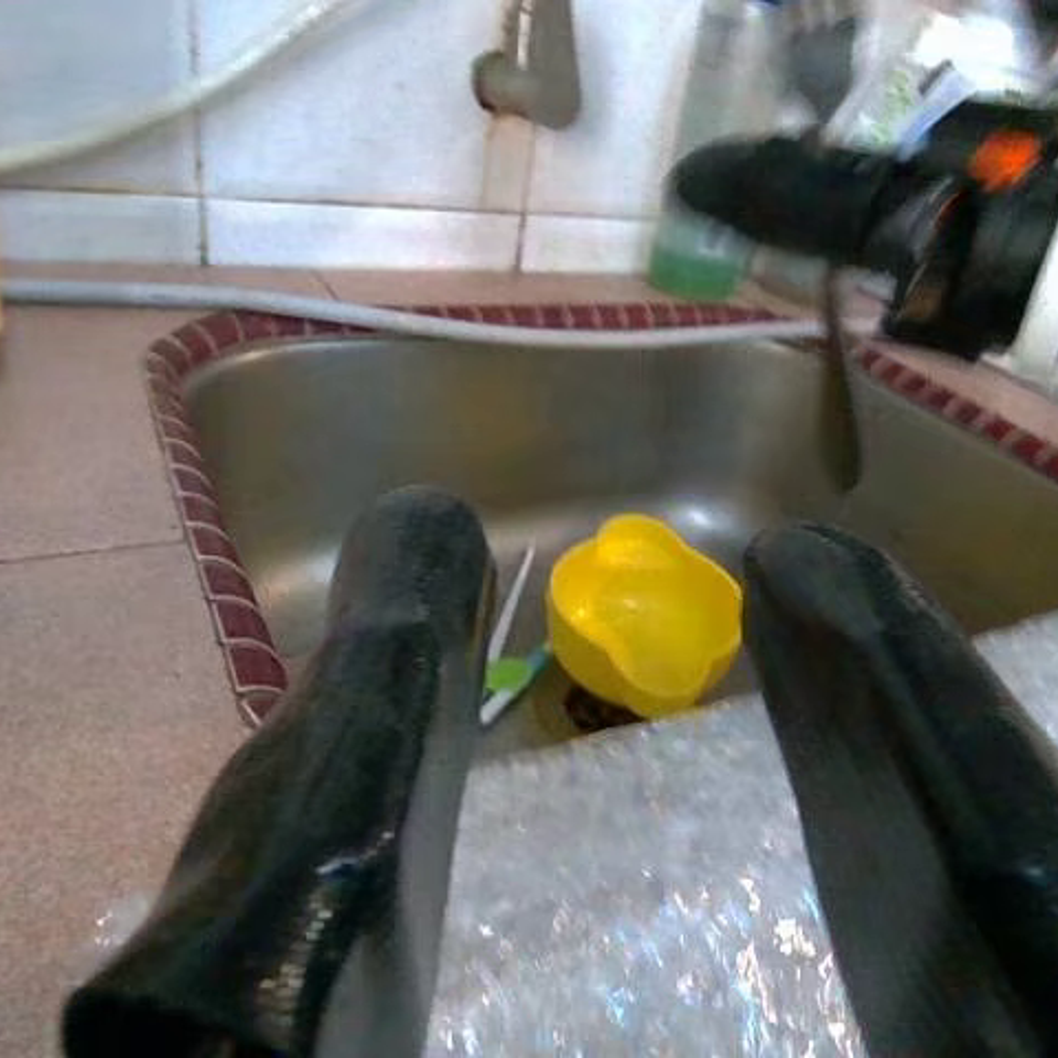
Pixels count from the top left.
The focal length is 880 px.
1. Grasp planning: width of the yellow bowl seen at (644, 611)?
My estimate is 103 mm.
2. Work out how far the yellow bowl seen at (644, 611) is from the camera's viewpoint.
Its depth is about 479 mm.
